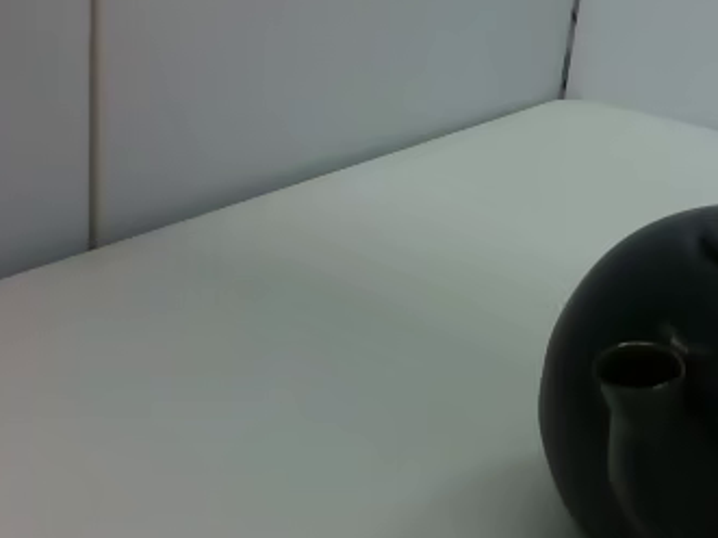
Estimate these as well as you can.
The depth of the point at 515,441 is 395 millimeters.
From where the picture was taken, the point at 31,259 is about 497 millimeters away.
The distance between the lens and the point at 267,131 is 595 millimeters.
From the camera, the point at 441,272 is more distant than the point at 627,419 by 292 millimeters.
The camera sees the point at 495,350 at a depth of 459 millimeters.
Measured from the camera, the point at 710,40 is 787 millimeters away.
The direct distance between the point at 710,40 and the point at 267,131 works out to 323 millimeters.
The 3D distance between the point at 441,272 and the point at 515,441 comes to 142 millimeters.
